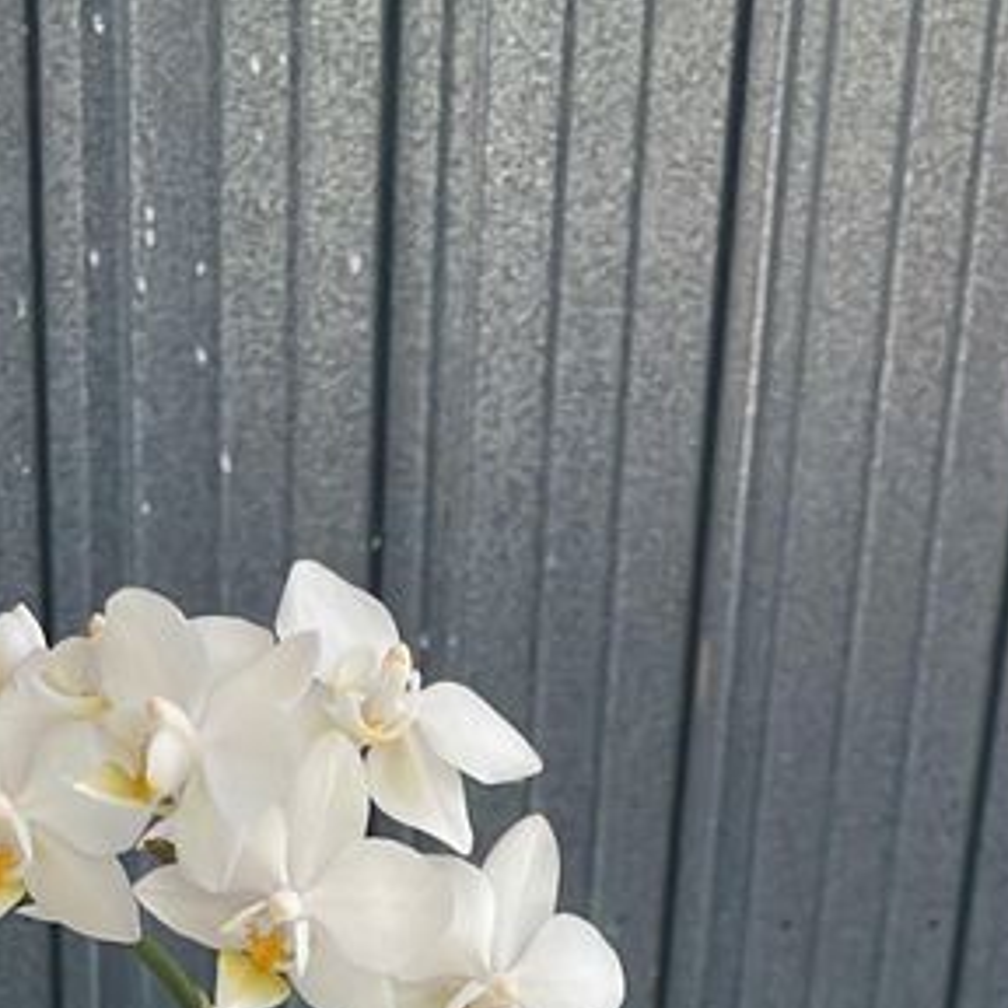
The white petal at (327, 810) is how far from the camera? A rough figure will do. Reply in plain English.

The camera's distance to the white petal at (327, 810) comes out to 0.49 m.

